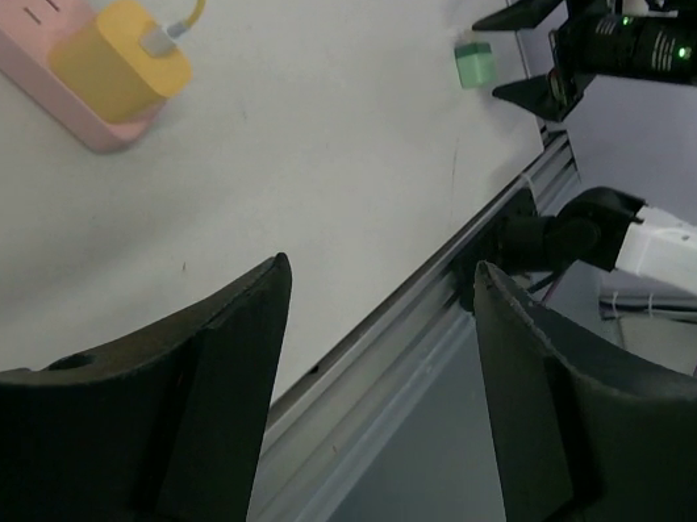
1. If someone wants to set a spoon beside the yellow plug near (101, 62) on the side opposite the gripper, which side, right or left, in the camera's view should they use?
left
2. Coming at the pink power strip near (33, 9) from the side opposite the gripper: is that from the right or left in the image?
left
